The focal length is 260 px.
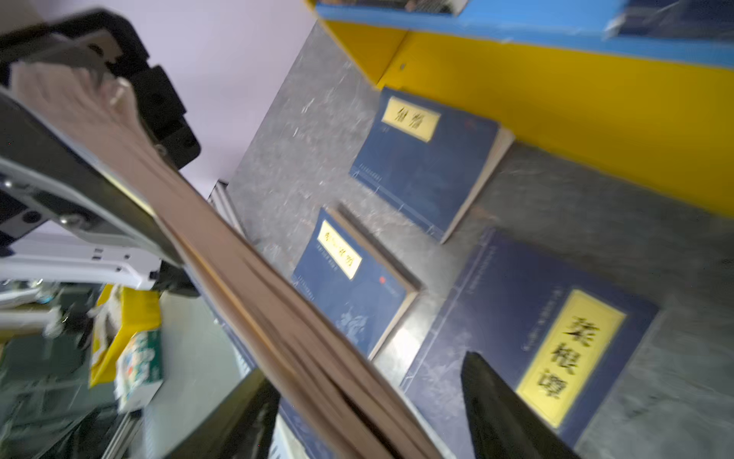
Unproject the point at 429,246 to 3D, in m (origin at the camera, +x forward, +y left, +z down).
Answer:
(0.303, -0.071, 0.025)

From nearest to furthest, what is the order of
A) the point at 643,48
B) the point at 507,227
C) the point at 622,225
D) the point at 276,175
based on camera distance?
the point at 643,48, the point at 622,225, the point at 507,227, the point at 276,175

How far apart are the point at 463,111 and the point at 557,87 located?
0.290 feet

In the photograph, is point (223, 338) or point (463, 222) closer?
point (463, 222)

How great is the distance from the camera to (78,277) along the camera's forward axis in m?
0.335

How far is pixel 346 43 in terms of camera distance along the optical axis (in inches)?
13.36

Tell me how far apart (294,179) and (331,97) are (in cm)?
16.3

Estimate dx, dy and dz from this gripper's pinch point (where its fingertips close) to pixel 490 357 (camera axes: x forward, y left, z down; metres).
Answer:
(0.145, -0.113, 0.066)

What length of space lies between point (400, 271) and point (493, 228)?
0.116 meters

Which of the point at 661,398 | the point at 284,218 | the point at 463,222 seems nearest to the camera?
the point at 661,398

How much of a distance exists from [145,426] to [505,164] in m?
0.891

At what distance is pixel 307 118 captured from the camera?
0.522m

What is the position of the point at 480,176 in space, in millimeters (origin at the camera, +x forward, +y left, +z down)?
(270, -117, -45)

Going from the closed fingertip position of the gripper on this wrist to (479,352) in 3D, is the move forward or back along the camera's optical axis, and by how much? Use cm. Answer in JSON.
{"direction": "forward", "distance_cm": 15.0}

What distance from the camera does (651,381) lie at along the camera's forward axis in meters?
0.182

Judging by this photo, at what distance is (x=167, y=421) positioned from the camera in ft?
1.788

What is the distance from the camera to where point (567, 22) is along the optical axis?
0.133 m

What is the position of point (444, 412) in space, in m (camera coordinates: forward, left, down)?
(0.252, -0.074, 0.173)

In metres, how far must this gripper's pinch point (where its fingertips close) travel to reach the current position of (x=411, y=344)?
0.212

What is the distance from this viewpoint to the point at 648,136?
20.7 cm

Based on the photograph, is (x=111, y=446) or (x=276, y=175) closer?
(x=276, y=175)

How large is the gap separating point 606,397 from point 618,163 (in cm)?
17.2

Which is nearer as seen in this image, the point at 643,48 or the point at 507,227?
the point at 643,48

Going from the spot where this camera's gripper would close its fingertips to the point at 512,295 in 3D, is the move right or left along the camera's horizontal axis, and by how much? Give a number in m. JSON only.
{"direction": "right", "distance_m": 0.133}

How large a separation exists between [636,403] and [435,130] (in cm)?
28.0

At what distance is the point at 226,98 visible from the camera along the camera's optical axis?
59.4cm

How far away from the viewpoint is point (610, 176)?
0.222m
